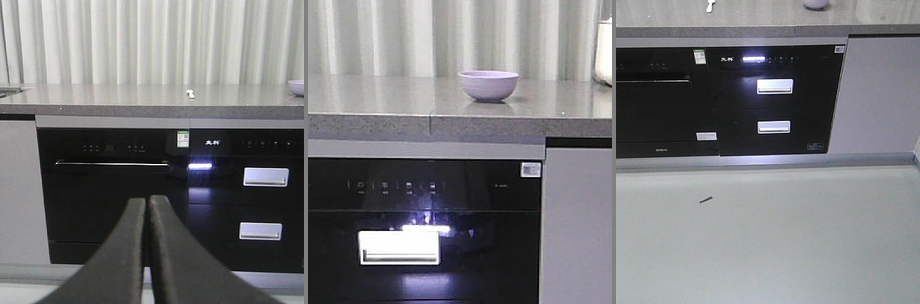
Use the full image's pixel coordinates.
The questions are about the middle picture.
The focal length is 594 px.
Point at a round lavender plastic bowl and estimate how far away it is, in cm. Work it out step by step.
Location: (489, 85)
Edge pixels: (461, 86), (515, 86)
Size in pixels = 515 - 461 = 54 px
Physical size ≈ 11.8 cm
Distance = focal length · physical size / size in pixels = 594 · 11.8 / 54 = 129.8 cm
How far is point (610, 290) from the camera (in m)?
1.31
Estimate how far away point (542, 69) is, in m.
1.80
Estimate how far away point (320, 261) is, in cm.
125.2
